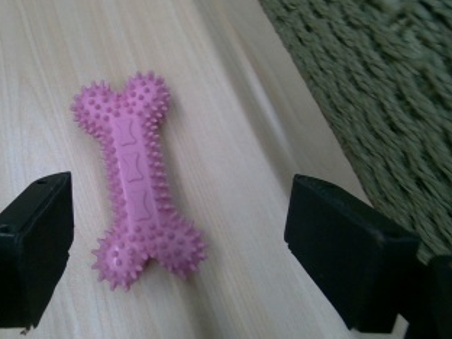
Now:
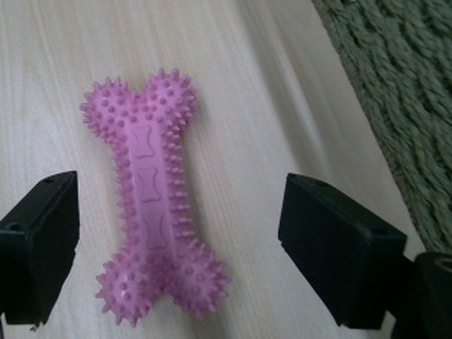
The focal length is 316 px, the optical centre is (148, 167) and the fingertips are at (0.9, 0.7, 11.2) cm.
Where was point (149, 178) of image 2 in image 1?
[133, 162]
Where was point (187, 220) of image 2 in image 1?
[167, 196]
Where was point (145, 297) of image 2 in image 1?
[135, 262]
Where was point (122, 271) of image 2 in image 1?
[113, 242]
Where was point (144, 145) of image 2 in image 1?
[126, 135]
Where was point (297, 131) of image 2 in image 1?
[260, 119]
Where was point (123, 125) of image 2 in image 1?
[108, 119]
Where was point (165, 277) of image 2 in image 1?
[151, 243]
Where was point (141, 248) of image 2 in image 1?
[129, 221]
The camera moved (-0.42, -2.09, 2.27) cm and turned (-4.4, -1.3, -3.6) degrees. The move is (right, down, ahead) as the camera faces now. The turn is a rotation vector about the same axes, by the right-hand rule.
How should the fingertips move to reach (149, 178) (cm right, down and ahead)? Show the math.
Match in image 1: (133, 162)
Lens distortion: small
Corrected for the turn = (133, 162) rotated by (4.4, 1.3, 3.6) degrees = (141, 137)
Disparity in y = 137 - 178 = -41 px
Pixels from centre = 137 - 167 = -30 px
Depth = (focal length * move down - pixels from centre * move ahead) / disparity = (316 * (-2.09) - (-30) * 2.27) / (-41) = (-660.44 - (-68.1)) / (-41) = -592.34 / (-41) = 14.4 cm
Right of the camera = (x - centre x) * depth / focal length = (149 - 148) * 14.4 / 316 = 0.0 cm
Down from the camera = (y - centre y) * depth / focal length = (178 - 167) * 14.4 / 316 = 0.5 cm
From the fingertips = (right, down, depth) - fingertips = (0.0, 0.5, 14.4) - (0.9, 0.7, 11.2) = (-0.9, -0.2, 3.2) cm
Between the fingers? no
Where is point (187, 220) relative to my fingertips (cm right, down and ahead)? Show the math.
Match in image 1: (167, 196)
Lens distortion: small
Corrected for the turn = (167, 196) rotated by (4.4, 1.3, 3.6) degrees = (173, 173)
Disparity in y = 173 - 220 = -47 px
Pixels from centre = 173 - 167 = 6 px
Depth = (focal length * move down - pixels from centre * move ahead) / disparity = (316 * (-2.09) - 6 * 2.27) / (-47) = (-660.44 - 13.62) / (-47) = -674.06 / (-47) = 14.3 cm
Right of the camera = (x - centre x) * depth / focal length = (187 - 148) * 14.3 / 316 = 1.8 cm
Down from the camera = (y - centre y) * depth / focal length = (220 - 167) * 14.3 / 316 = 2.4 cm
From the fingertips = (right, down, depth) - fingertips = (1.8, 2.4, 14.3) - (0.9, 0.7, 11.2) = (0.9, 1.7, 3.1) cm
Between the fingers? no
